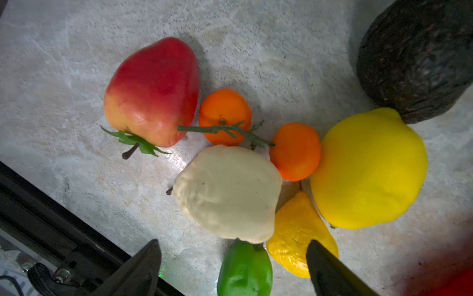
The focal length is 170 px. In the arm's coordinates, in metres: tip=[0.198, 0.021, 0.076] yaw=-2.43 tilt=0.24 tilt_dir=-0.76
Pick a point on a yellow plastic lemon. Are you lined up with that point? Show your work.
Yellow plastic lemon: at (368, 176)
Where the gripper would land: (231, 238)
Gap right in the picture ≈ 0.085 m
Gap up in the picture ≈ 0.034 m
Picture right, in the arm's axes = (cos(yaw), sin(yaw)) = (cos(-2.43), sin(-2.43)) = (-0.757, -0.653)
Picture up, in the arm's axes = (-sin(yaw), cos(yaw)) = (0.653, -0.757)
Move = gap right · picture right + gap up · picture up = 0.085 · (-0.757, -0.653) + 0.034 · (0.653, -0.757) = (-0.042, -0.081) m
Target = tip + move = (0.198, 0.021) + (-0.042, -0.081) = (0.156, -0.060) m
Distance to move = √((-0.042)² + (-0.081)²) = 0.091 m
Lined up (within 0.02 m)? 0.091 ≥ 0.02, so no
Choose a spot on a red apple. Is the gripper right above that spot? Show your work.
Red apple: at (151, 93)
Where the gripper would land: (231, 238)
Gap right in the picture ≈ -0.049 m
Gap up in the picture ≈ 0.081 m
Picture right, in the arm's axes = (cos(yaw), sin(yaw)) = (cos(-2.43), sin(-2.43)) = (-0.757, -0.653)
Picture up, in the arm's axes = (-sin(yaw), cos(yaw)) = (0.653, -0.757)
Move = gap right · picture right + gap up · picture up = -0.049 · (-0.757, -0.653) + 0.081 · (0.653, -0.757) = (0.090, -0.029) m
Target = tip + move = (0.198, 0.021) + (0.090, -0.029) = (0.288, -0.008) m
Distance to move = √(0.090² + (-0.029)²) = 0.095 m
Lined up (within 0.02 m)? 0.095 ≥ 0.02, so no
